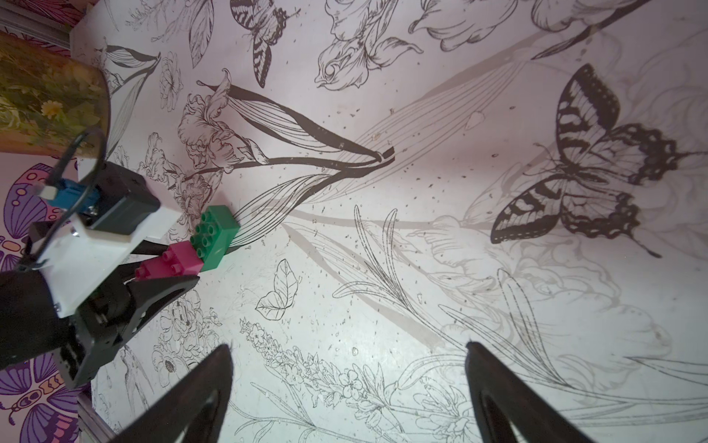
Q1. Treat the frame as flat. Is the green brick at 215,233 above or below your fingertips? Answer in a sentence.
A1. In the frame, the green brick at 215,233 is above the fingertips.

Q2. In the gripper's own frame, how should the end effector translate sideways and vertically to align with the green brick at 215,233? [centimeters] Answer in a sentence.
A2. Aligning the claw with the green brick at 215,233 in the gripper's frame takes 13.4 centimeters to the left and 3.6 centimeters down.

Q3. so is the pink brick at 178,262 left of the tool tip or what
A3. yes

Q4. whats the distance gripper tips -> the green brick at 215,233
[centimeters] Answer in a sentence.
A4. Measured from the fingertips, the green brick at 215,233 is 20.4 centimeters away.

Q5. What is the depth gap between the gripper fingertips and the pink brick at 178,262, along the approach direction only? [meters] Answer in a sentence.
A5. The forward offset of the pink brick at 178,262 from the gripper's fingertips along the tool axis is 0.138 meters.

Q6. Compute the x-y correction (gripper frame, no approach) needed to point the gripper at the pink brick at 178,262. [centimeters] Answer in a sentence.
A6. The sideways and vertical offset from the gripper's axis to the pink brick at 178,262 is 17.1 centimeters to the left and 6.0 centimeters down.

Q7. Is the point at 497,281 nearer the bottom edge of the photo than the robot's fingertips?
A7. No.

